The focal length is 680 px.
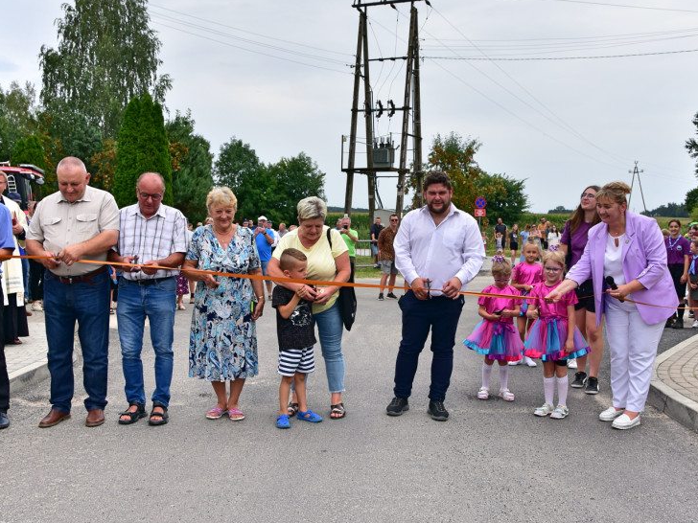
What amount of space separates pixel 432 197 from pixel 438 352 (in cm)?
135

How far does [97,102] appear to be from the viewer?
4032 centimetres

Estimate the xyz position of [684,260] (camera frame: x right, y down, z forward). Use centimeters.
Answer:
(536, -2, 1076)

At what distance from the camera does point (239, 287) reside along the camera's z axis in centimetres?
563

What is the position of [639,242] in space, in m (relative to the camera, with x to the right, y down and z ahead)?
(2.41, -0.15, 5.60)

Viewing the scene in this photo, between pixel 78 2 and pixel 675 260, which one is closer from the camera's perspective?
pixel 675 260

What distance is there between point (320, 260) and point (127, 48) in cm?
4075

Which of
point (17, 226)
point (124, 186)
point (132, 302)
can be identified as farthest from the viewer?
point (124, 186)

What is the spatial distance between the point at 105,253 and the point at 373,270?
2149 cm

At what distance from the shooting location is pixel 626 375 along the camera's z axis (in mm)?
5755

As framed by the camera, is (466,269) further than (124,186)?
No

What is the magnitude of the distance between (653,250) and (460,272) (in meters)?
1.58

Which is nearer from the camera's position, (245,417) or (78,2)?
(245,417)

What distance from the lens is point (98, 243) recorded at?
5.39m

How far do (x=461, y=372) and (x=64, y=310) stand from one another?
14.5 ft

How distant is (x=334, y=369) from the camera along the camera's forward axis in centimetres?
586

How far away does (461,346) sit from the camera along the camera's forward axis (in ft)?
32.1

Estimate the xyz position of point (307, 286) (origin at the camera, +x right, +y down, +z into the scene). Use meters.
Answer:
(-0.33, 0.20, 5.43)

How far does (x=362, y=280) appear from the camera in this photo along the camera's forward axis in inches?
899

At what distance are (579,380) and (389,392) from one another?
2078mm

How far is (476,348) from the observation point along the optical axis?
21.2ft

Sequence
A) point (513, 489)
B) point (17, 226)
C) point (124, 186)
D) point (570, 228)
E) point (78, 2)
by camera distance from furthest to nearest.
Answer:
point (78, 2)
point (124, 186)
point (17, 226)
point (570, 228)
point (513, 489)

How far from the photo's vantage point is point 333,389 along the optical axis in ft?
19.4
